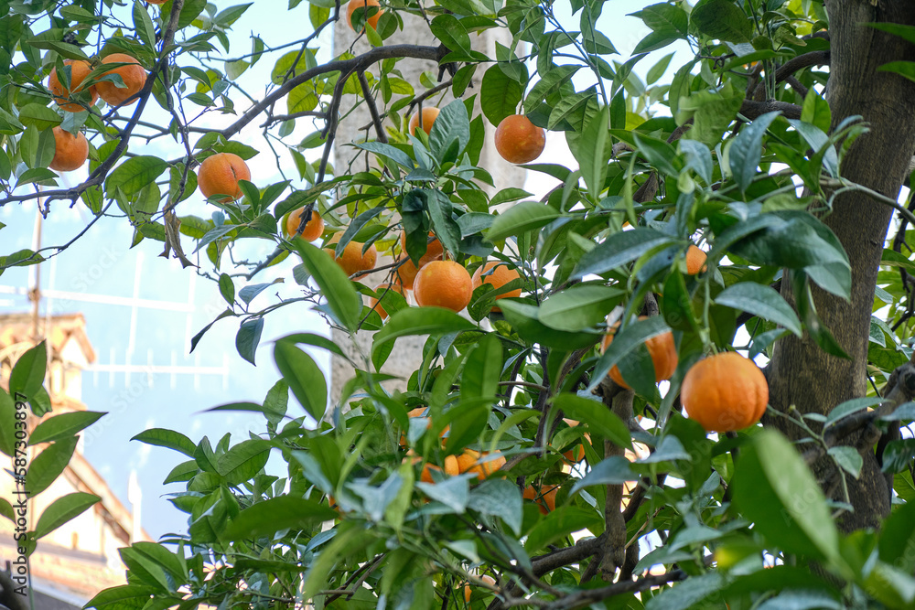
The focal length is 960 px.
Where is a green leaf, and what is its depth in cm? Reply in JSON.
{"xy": [784, 498], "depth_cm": 60.8}
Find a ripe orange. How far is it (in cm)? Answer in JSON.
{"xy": [725, 392], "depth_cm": 79.6}
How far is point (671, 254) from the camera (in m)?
0.80
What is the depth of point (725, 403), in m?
0.80
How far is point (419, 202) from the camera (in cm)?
110.5
